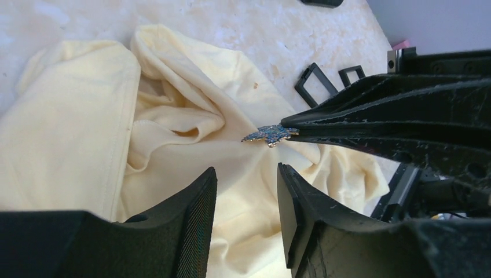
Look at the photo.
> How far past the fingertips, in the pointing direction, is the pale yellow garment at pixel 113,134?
about 4 cm
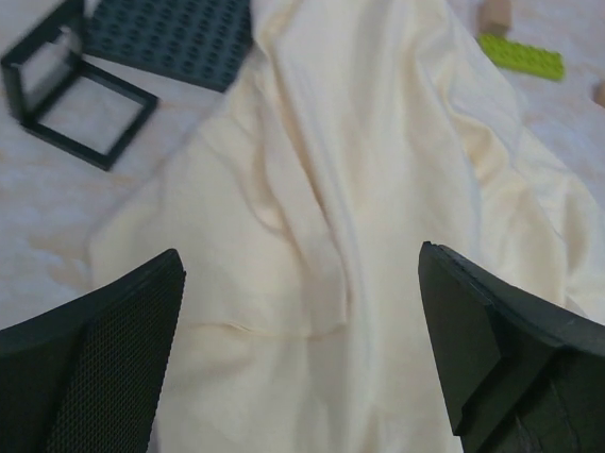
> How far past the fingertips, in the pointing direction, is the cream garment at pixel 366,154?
about 17 cm
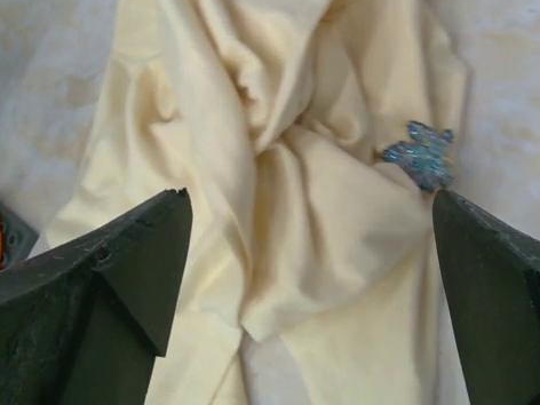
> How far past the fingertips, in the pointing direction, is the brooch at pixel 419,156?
about 8 cm
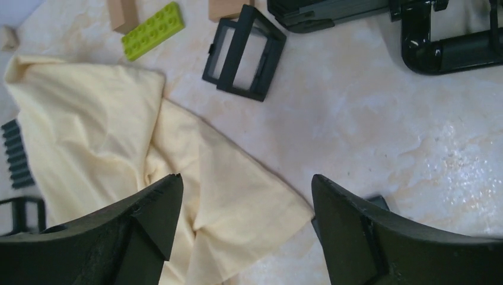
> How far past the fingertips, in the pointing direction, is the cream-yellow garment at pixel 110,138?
about 14 cm
